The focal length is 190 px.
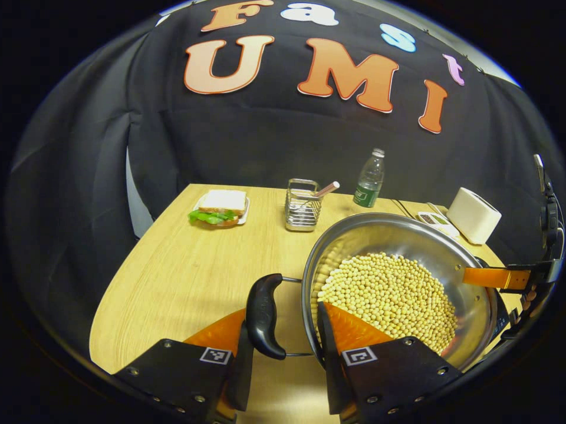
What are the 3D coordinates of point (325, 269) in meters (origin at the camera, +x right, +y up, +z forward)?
(0.049, -0.075, 0.203)

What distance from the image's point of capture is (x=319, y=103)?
553 mm

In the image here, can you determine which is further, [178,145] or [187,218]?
[178,145]

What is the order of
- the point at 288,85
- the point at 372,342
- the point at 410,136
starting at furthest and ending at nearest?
the point at 410,136 > the point at 288,85 > the point at 372,342

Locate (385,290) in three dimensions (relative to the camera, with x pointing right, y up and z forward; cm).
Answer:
(13.4, -11.6, 20.1)

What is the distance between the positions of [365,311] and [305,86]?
70.8 cm

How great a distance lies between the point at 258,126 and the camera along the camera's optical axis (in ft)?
1.993

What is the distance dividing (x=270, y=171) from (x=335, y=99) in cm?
40.1

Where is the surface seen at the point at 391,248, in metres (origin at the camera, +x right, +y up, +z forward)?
(0.168, -0.063, 0.252)

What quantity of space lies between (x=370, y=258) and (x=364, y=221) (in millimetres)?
70

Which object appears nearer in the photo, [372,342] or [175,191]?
[372,342]

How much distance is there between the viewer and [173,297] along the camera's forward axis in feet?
0.777

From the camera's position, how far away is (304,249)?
1.289ft

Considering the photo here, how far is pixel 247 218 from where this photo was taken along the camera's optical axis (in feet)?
1.533

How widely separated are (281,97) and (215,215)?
1.639 ft

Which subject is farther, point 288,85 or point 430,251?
point 288,85

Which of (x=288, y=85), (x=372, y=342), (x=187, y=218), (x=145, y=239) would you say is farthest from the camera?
(x=288, y=85)

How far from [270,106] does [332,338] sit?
0.695 m

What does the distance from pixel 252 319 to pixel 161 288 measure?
0.242 metres

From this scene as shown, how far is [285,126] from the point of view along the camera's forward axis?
0.611m

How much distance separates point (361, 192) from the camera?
466 mm

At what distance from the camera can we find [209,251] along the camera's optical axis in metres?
0.347

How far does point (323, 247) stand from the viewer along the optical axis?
6.91 inches
